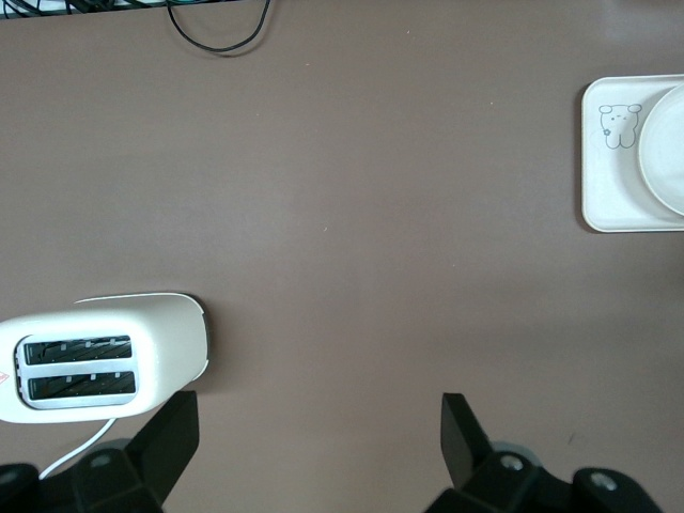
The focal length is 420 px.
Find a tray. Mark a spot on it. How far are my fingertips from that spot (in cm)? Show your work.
Where the fingertips would meet: at (319, 417), depth ≈ 16.4 cm
Tray: at (618, 203), depth ≈ 59.7 cm
Ahead = object depth - fingertip depth = 59.7 - 16.4 = 43.3 cm
Right of the fingertips ≈ 40.7 cm
Down from the fingertips ≈ -14.6 cm
Straight-line distance = sqrt(ahead^2 + right^2 + down^2) = sqrt(43.3^2 + 40.7^2 + (-14.6)^2) = 61.2 cm
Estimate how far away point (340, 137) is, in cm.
61.2
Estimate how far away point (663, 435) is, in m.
0.609
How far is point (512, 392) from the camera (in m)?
0.614
